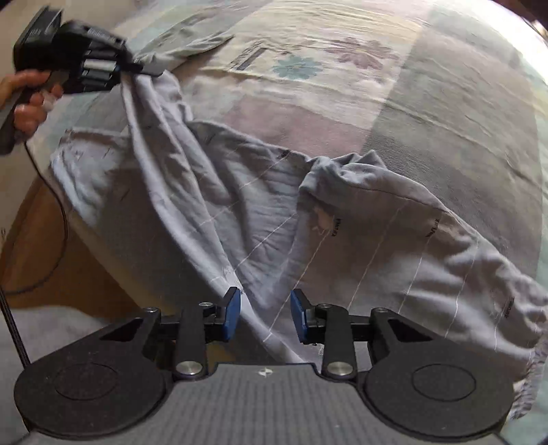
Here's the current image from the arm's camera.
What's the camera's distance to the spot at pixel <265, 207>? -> approx. 9.2 in
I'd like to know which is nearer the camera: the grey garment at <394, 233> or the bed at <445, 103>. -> the grey garment
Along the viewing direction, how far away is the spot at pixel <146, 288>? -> approx. 9.5 in
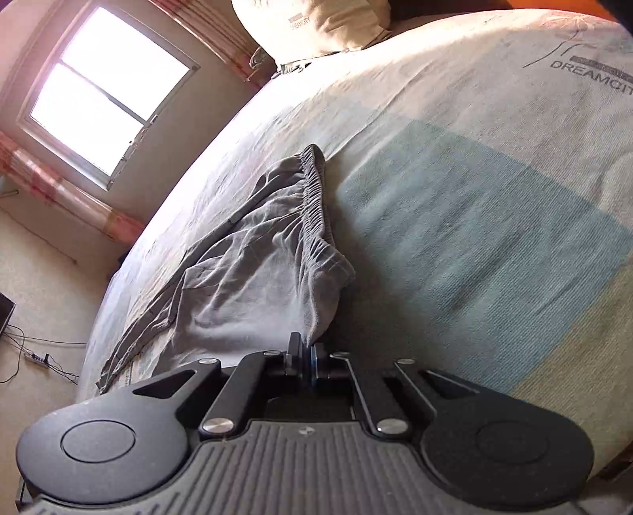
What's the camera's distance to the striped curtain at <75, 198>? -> approx. 78.5 in
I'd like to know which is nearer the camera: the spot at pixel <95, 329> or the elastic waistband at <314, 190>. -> the elastic waistband at <314, 190>
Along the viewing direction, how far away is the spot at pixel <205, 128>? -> approx. 85.4 in
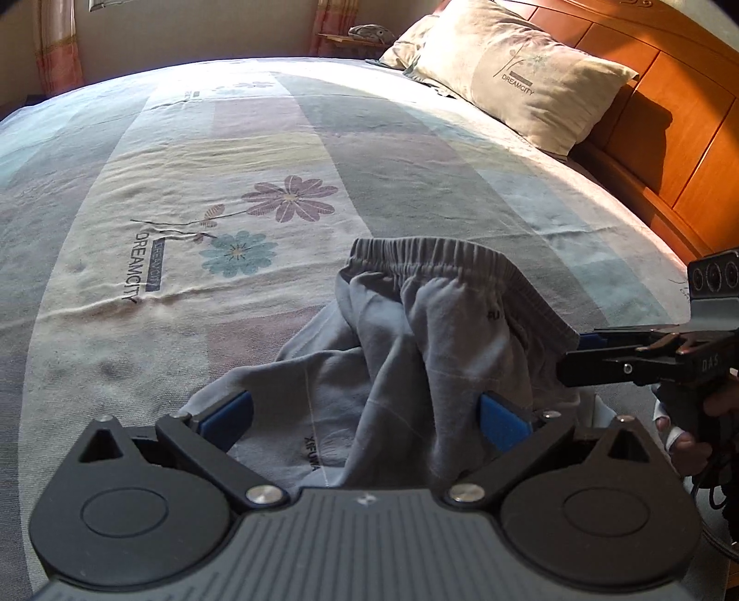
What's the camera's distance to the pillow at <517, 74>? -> approx. 26.4 in
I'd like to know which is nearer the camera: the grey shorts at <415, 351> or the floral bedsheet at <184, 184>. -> the grey shorts
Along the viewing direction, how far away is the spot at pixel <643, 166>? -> approx. 23.6 in
